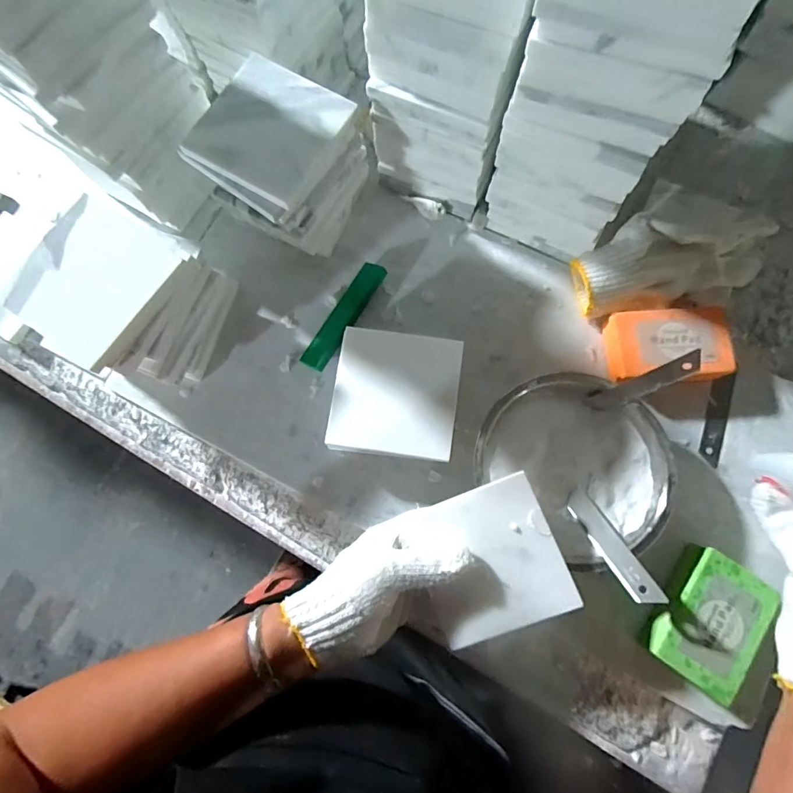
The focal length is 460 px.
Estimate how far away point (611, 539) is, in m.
0.34
